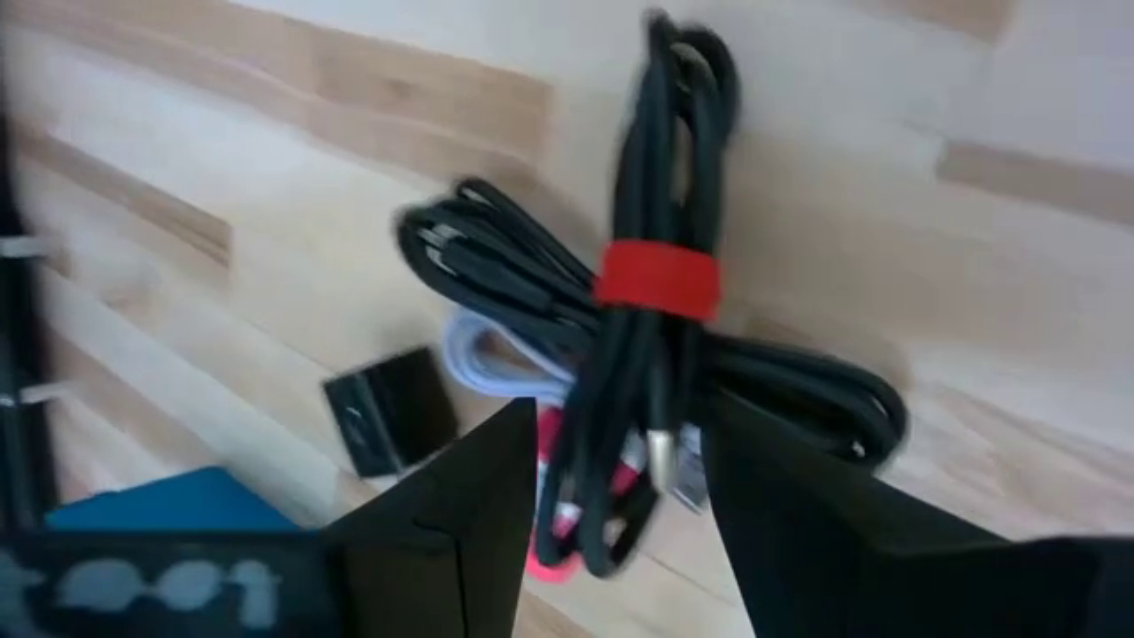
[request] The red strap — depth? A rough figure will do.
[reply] 12 centimeters
